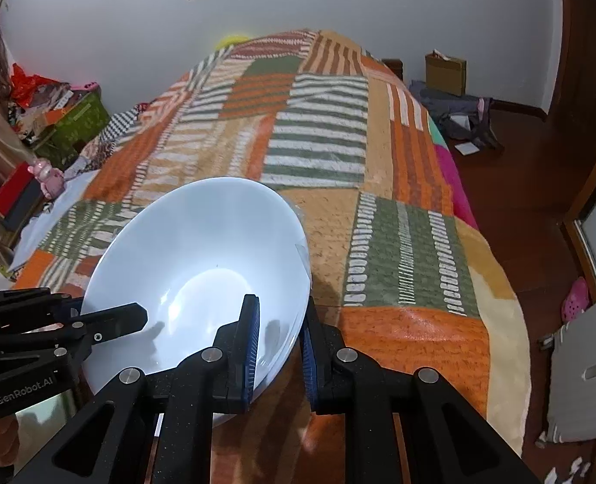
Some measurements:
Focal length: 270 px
Measure how far the spot @ (49, 177) and the surface at (324, 462) are from each other.
roughly 49.6 in
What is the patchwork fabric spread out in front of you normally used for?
Covering a bed
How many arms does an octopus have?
Eight arms
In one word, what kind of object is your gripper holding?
Bowl
Say the depth of the bag @ (463, 117).
roughly 40.0 in
In this picture, how far from the camera is the surface at (391, 226)?
roughly 8.4 in
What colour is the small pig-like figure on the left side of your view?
Pink
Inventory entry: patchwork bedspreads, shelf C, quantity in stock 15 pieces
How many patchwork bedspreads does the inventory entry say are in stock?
15 pieces
Work out which of the surface at (324, 462) and the spot @ (49, 177) is closer to the camera.
the surface at (324, 462)
